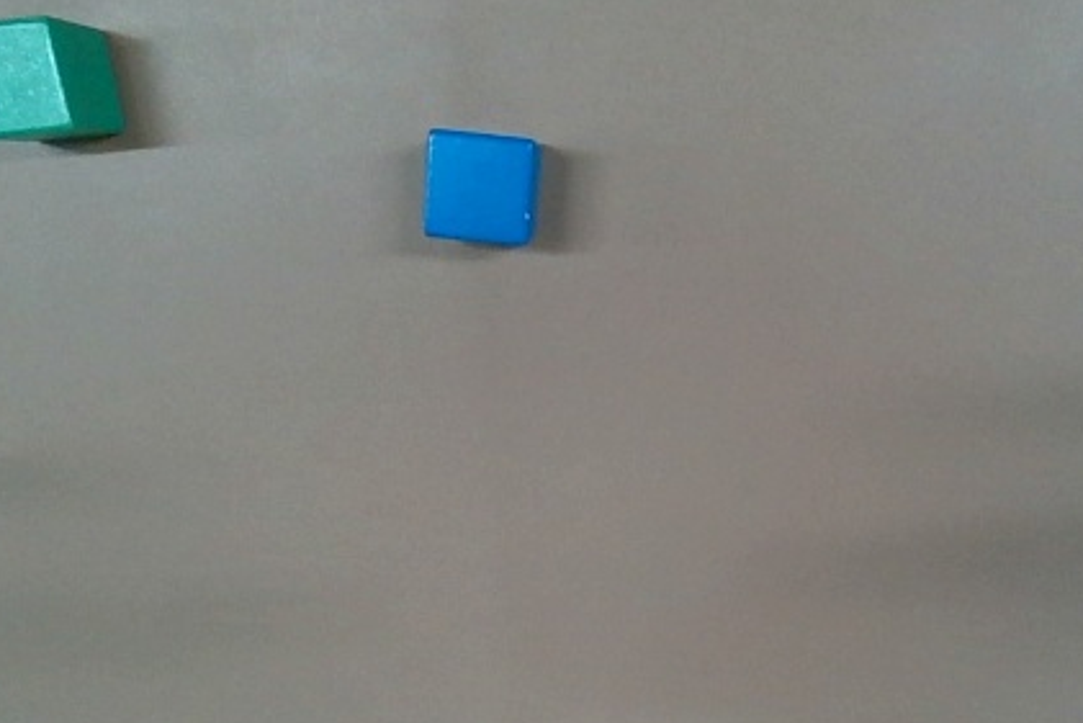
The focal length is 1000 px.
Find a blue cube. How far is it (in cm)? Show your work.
Pixel: (484, 189)
Opposite edges: (426, 185), (539, 191)
Apparent size = sqrt((539 - 426)^2 + (191 - 185)^2) = 113 px
True size: about 5.3 cm
Depth = focal length * true size / apparent size = 1000 * 5.3 / 113 = 46.9 cm
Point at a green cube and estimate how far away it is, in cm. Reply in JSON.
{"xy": [37, 81], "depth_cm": 45.1}
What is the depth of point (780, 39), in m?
0.485
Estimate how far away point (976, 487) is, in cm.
54.7
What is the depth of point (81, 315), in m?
0.527
